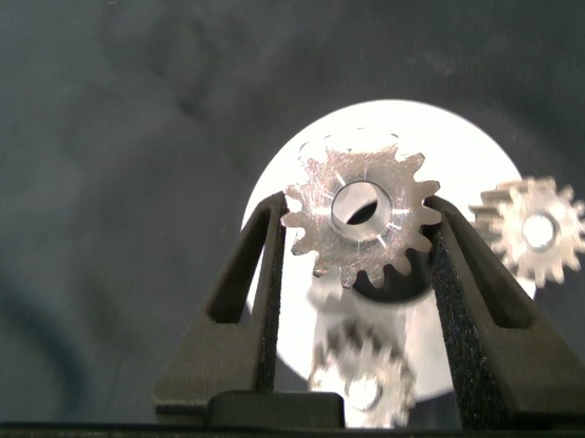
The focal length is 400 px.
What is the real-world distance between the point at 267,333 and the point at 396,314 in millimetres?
114

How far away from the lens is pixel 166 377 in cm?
6.9

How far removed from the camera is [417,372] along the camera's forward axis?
17.8cm

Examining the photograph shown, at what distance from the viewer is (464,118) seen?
0.596 feet

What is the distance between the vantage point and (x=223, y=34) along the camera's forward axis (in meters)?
0.185

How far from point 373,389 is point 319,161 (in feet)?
0.315

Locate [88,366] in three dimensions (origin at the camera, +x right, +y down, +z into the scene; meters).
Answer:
(-0.095, 0.069, 0.190)

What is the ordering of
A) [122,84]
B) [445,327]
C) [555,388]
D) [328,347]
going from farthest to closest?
[122,84] → [328,347] → [445,327] → [555,388]

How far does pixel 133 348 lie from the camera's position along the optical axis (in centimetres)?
18.9

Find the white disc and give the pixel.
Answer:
[283,184]

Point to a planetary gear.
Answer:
(360, 214)

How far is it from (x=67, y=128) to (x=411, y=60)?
163 mm

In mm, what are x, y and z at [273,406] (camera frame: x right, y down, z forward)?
(-3, 29, 61)

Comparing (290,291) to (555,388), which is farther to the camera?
(290,291)

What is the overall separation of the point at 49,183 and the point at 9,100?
42mm

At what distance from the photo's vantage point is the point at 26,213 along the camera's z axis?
190mm

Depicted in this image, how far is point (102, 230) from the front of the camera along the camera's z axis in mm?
189

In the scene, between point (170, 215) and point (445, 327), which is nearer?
point (445, 327)

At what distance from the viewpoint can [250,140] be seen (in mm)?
185
